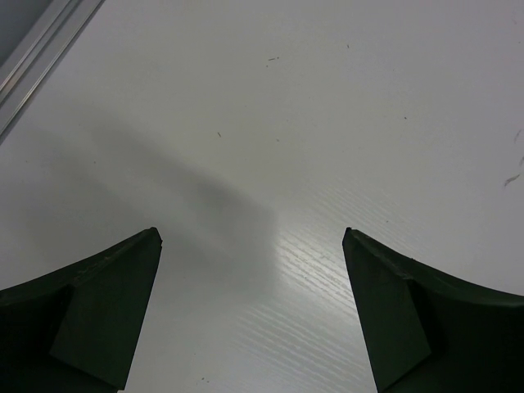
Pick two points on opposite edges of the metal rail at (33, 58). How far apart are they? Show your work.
Real size ~ 2.9 cm
Opposite edges: (17, 47), (50, 71)
Size in the image = sqrt((50 - 17)**2 + (71 - 47)**2) = 41 px
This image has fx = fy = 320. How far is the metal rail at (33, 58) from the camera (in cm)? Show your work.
Distance = focal length * real size / size in the image = 320 * 2.9 / 41 = 22.6 cm
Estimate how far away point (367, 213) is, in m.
0.25
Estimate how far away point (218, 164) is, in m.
0.23
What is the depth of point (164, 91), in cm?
23.3
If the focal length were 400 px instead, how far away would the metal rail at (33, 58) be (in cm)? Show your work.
Distance = focal length * real size / size in the image = 400 * 2.9 / 41 = 28.3 cm
